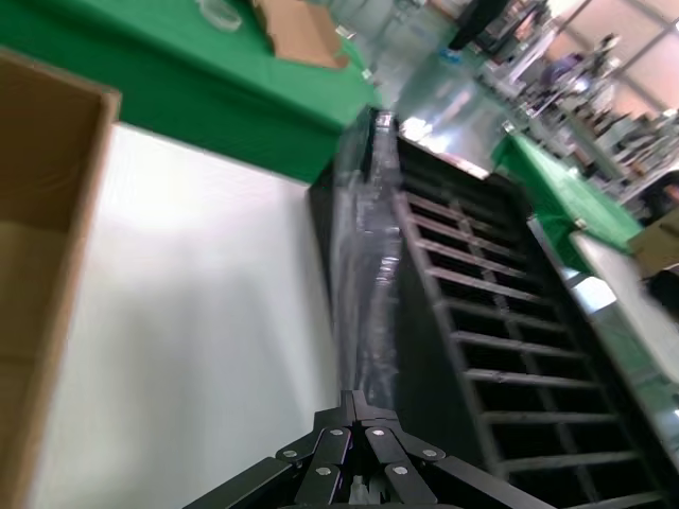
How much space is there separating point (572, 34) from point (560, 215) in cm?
779.3

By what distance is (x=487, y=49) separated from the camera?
6.424 metres

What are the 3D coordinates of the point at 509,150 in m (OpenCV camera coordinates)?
(0.751, -0.445, 1.799)

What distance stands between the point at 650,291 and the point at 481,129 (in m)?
3.443

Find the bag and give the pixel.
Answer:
(365, 276)

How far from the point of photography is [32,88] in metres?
0.262

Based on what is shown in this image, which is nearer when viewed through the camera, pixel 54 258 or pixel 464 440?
pixel 464 440

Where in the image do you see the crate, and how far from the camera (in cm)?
[476,350], 43.4 cm

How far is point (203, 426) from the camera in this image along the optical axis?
342mm

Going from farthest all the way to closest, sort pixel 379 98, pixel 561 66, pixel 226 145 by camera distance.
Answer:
pixel 561 66, pixel 379 98, pixel 226 145

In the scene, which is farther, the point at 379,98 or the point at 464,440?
the point at 379,98

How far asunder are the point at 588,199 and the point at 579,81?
4652mm

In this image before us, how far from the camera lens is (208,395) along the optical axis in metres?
0.360

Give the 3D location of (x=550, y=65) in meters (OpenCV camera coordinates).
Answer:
(3.283, -2.883, 6.340)

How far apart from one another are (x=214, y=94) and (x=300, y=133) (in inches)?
7.49

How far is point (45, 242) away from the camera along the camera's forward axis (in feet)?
1.160

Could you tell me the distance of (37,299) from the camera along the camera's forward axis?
12.78 inches

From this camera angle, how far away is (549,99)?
5963 millimetres

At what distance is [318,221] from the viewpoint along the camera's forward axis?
22.45 inches
